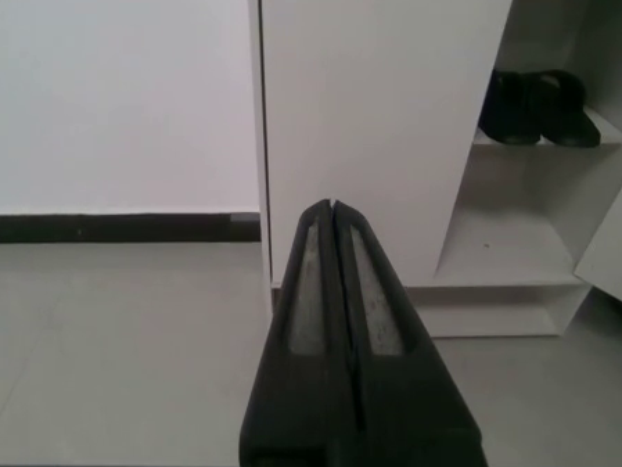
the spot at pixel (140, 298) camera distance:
81.7 cm.
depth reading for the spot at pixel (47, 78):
71.2 cm.
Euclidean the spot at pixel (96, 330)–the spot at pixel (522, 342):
73.7 cm.
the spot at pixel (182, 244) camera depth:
90.5 cm.
